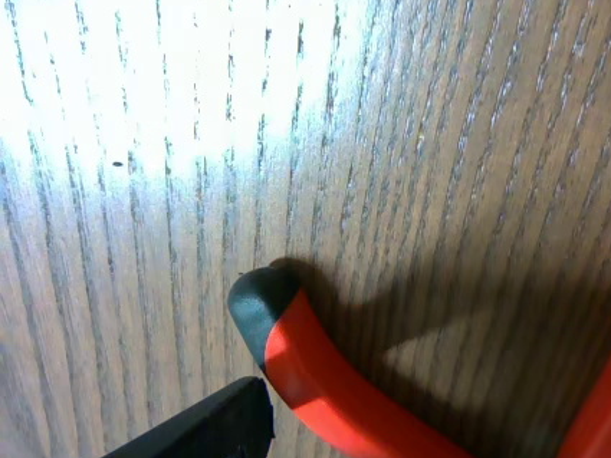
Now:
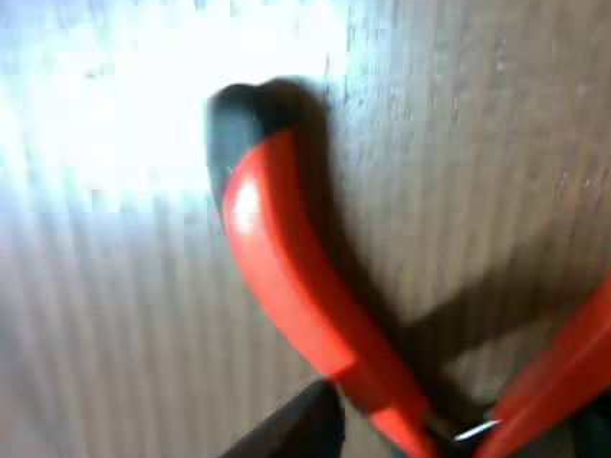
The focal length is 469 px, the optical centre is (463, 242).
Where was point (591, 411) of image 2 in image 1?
on the gripper
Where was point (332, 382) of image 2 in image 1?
on the gripper
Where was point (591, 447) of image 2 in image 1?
on the gripper
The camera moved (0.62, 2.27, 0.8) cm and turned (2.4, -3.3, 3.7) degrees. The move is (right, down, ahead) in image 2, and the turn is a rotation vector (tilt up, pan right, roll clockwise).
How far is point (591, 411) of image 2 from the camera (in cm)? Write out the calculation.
In image 1: it moves with the camera, so can't triangulate
Depth ≈ 8.3 cm
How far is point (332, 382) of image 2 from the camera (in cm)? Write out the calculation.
In image 1: it moves with the camera, so can't triangulate
Depth ≈ 8.9 cm
